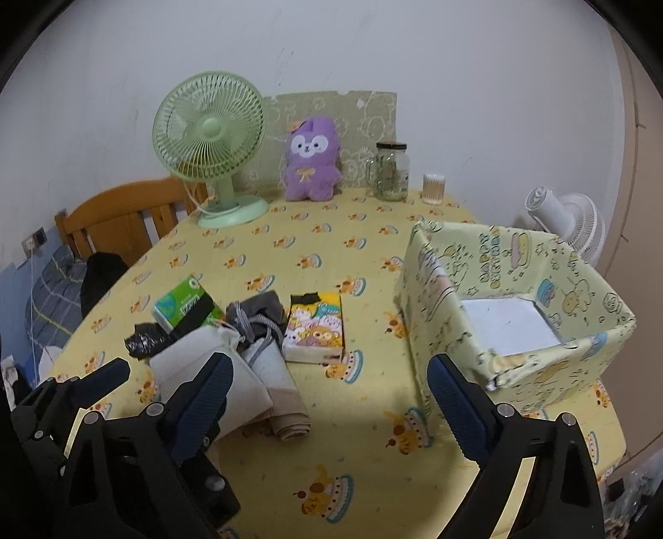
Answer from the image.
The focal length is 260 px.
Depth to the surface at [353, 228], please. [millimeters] 447 millimeters
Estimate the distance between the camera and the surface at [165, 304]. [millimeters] 192 millimeters
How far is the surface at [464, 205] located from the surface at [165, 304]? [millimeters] 777 millimeters
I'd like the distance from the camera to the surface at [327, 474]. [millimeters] 139 millimeters
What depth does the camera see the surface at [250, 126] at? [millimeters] 389 millimeters
